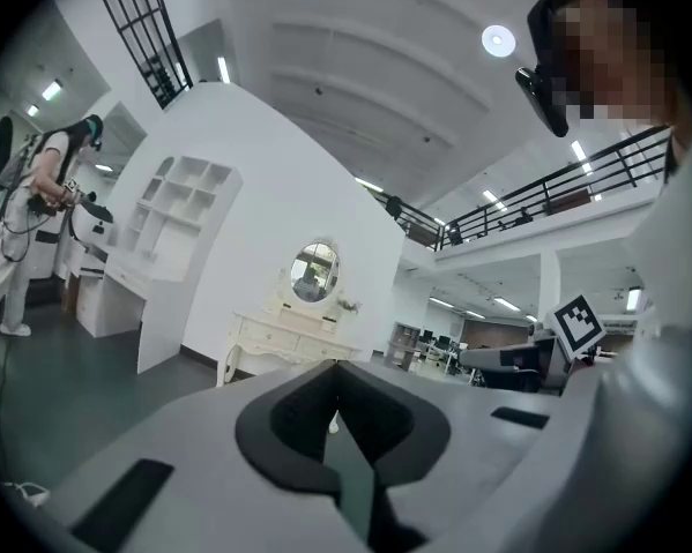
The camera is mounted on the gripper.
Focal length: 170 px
From where the picture was taken, the cream dressing table at (291, 337) is about 1.15 meters away.
From where the picture was taken, the point at (473, 226) is about 3.34 meters away.
From where the picture was taken, the point at (227, 327) is about 1.40 meters away.
From where the picture was taken, the point at (483, 284) is about 4.08 meters away.
From where the picture was taken, the point at (485, 268) is about 2.84 meters away.
From where the picture was taken, the point at (251, 150) is about 1.55 meters away.
